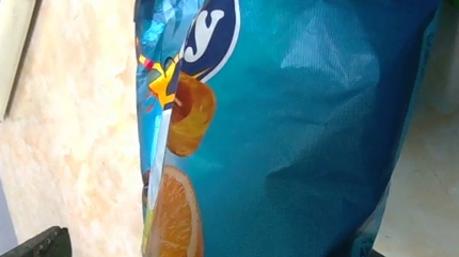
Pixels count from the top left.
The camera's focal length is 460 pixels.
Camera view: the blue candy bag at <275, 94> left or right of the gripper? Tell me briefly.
Measured against the claw, the blue candy bag at <275, 94> lies right.
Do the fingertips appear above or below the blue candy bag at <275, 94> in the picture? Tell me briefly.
In the picture, the fingertips are below the blue candy bag at <275, 94>.
